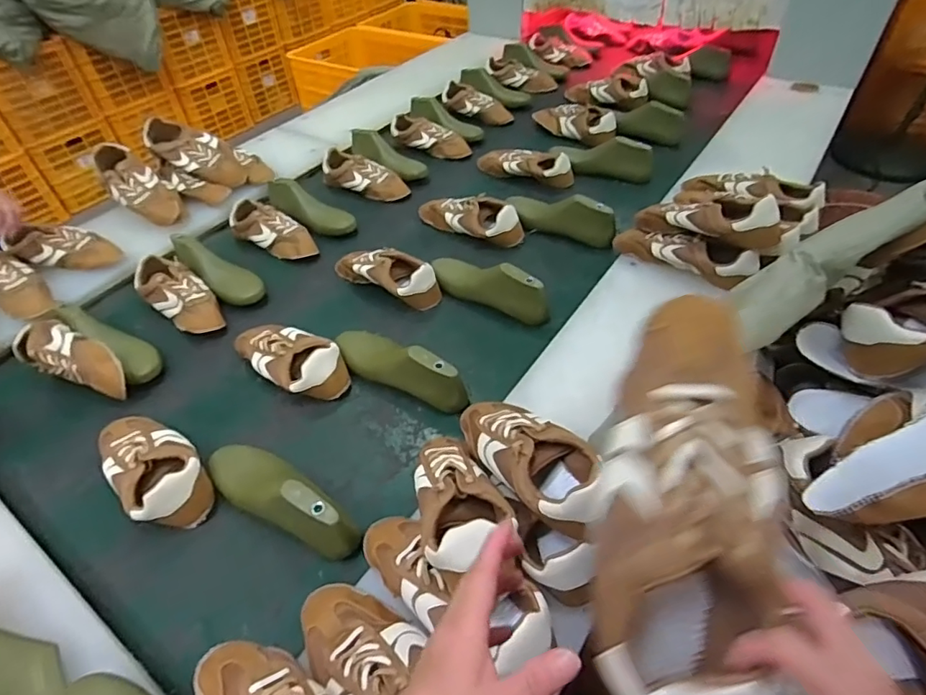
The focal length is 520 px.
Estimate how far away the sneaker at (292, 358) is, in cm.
88.6
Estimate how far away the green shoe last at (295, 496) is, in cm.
68.4
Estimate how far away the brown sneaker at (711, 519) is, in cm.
31.5
